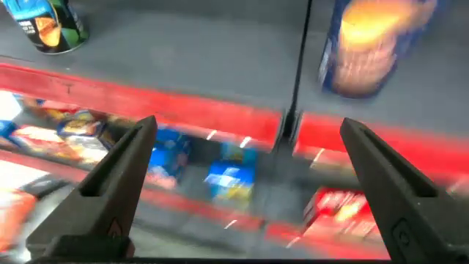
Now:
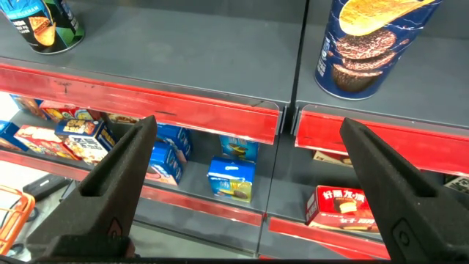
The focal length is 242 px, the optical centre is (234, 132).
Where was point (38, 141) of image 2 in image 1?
[39, 141]
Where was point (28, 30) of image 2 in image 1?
[33, 30]
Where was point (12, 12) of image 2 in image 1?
[19, 13]
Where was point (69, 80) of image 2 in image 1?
[72, 80]
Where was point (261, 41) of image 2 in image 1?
[263, 45]
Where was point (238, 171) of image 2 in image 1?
[239, 173]
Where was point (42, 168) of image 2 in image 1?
[43, 168]
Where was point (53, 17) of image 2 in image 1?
[59, 18]
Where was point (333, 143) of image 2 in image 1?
[332, 147]
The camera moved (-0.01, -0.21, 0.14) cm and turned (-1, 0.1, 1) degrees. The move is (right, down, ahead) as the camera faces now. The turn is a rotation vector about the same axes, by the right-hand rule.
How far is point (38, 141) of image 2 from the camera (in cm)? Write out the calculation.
In image 1: (39, 141)
Lens distortion: small
With the camera's turn undone = (39, 141) rotated by (1, -0.1, -1) degrees = (39, 140)
Disparity in x = 39 - 38 = 1 px, too small to triangulate
Depth ≈ 63.1 cm
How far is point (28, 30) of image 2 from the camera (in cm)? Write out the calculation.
In image 1: (33, 30)
Lens distortion: small
With the camera's turn undone = (33, 30) rotated by (1, -0.1, -1) degrees = (29, 28)
Disparity in y = 28 - 30 = -2 px, too small to triangulate
Depth ≈ 27.7 cm
